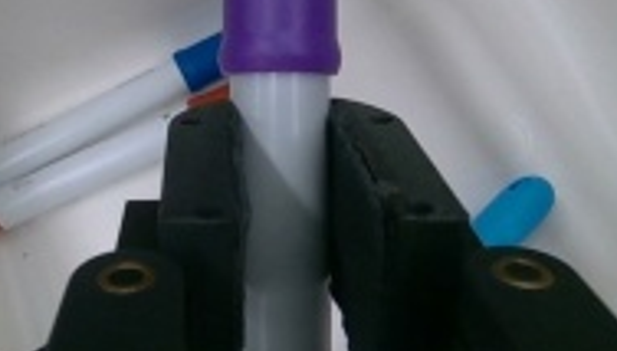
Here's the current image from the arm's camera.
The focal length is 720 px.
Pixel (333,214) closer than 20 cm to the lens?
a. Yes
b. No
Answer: a
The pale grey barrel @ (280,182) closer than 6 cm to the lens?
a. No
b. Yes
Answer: a
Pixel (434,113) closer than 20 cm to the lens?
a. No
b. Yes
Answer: a
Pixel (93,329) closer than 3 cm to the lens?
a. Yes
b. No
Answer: b
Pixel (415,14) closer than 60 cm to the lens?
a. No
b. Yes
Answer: b
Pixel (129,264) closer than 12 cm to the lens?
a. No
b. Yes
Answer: b
